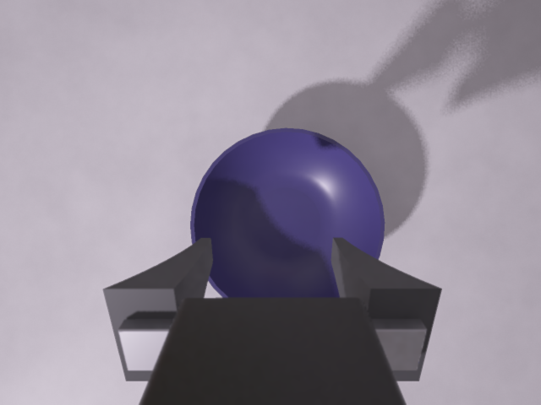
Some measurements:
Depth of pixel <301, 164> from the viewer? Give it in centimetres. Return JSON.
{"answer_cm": 26}

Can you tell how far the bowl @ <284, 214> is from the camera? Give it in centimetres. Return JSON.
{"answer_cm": 27}

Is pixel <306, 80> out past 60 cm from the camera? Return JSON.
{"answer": false}

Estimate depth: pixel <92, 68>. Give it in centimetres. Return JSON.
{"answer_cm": 28}

